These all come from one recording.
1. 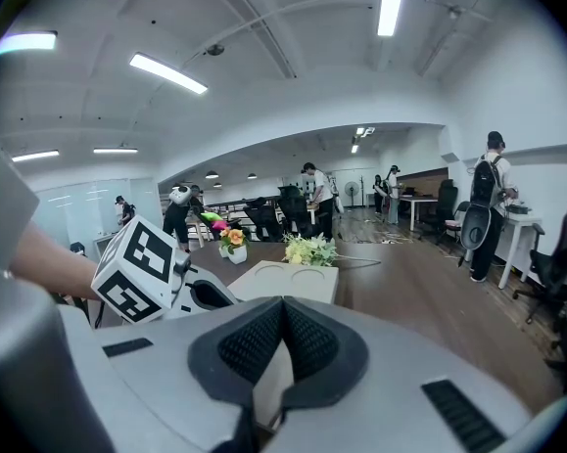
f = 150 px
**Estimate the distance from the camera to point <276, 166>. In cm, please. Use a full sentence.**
The depth at point <276, 166> is 458 cm.

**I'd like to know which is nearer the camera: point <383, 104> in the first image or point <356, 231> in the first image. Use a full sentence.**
Depth-wise, of point <383, 104> in the first image and point <356, 231> in the first image, the nearer is point <383, 104> in the first image.

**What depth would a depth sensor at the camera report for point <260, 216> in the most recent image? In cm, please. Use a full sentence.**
Point <260, 216> in the most recent image lies at roughly 208 cm from the camera.

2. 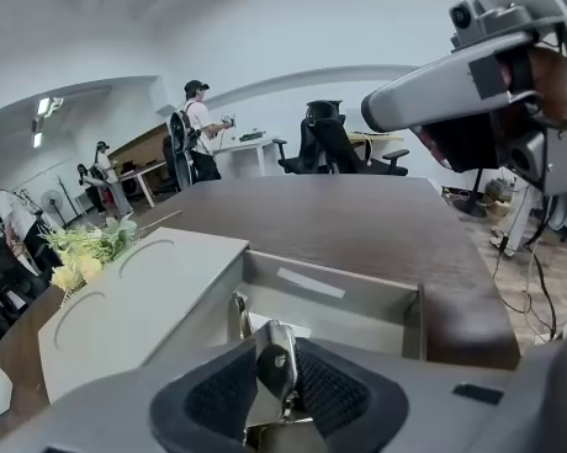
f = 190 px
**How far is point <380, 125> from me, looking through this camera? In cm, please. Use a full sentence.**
The z-distance from the camera to point <380, 125> is 9 cm.

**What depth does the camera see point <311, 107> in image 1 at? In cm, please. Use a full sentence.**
The depth of point <311, 107> in image 1 is 221 cm.

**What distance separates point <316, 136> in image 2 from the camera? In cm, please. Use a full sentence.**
Point <316, 136> in image 2 sits 143 cm from the camera.

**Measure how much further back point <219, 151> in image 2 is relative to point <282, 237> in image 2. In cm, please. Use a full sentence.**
The camera's distance to point <219, 151> in image 2 is greater than its distance to point <282, 237> in image 2 by 206 cm.

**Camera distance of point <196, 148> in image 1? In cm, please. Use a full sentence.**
Along the camera's viewing axis, point <196, 148> in image 1 is 328 cm out.

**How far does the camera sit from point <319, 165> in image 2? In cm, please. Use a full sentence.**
Point <319, 165> in image 2 is at a depth of 191 cm.

